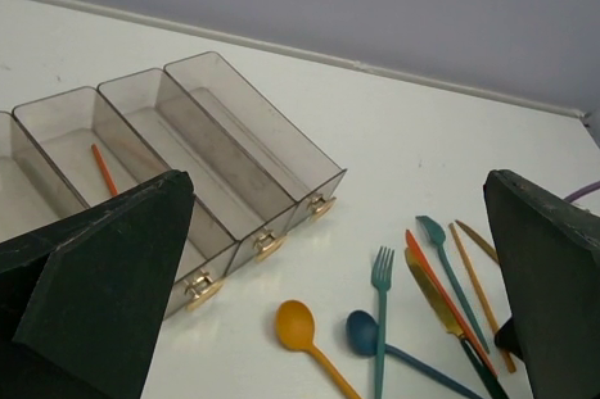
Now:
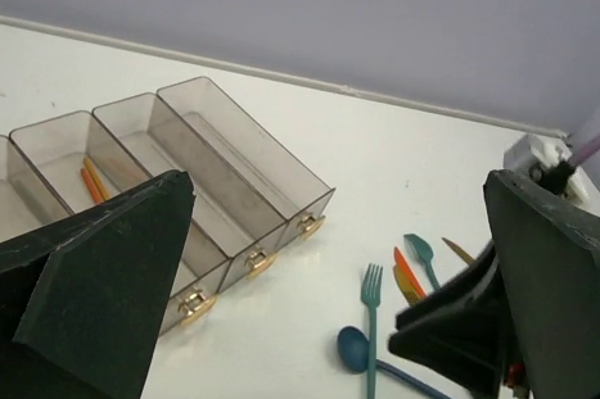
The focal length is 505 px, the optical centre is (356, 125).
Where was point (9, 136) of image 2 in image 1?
[12, 113]
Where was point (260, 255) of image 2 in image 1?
[268, 238]
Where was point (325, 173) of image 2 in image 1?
[337, 154]
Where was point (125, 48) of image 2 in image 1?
[132, 20]
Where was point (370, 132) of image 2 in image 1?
[383, 110]
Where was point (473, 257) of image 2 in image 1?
[487, 241]
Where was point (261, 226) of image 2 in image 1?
[270, 207]
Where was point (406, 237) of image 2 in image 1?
[418, 219]
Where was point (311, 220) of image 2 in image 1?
[321, 201]
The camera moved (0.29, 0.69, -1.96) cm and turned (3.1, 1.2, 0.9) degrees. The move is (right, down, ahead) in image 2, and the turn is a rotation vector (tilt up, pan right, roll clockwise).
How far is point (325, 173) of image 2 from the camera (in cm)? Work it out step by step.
In image 1: (337, 154)
Lens distortion: small
Without the rotation = (337, 154) rotated by (-3.1, -1.2, -0.9) degrees = (327, 182)
Shift in y = 182 - 173 = 9 px, too small to triangulate
Depth ≈ 67.8 cm
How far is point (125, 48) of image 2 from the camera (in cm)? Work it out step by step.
In image 1: (132, 20)
Lens distortion: small
Without the rotation = (132, 20) rotated by (-3.1, -1.2, -0.9) degrees = (120, 51)
Shift in x = 120 - 125 = -5 px, too small to triangulate
Depth ≈ 71.0 cm
